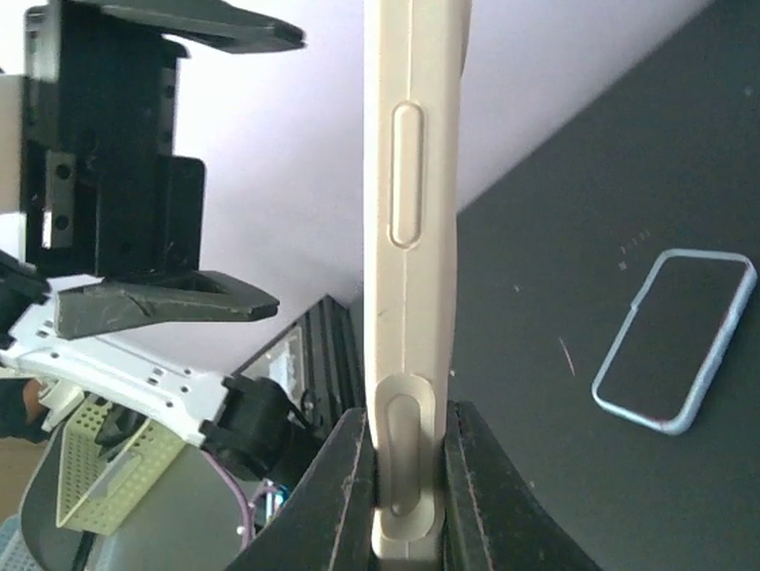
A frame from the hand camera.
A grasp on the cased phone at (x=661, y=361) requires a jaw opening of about 8 cm.
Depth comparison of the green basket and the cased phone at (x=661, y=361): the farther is the green basket.
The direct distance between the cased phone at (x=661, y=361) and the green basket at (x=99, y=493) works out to 81 cm.
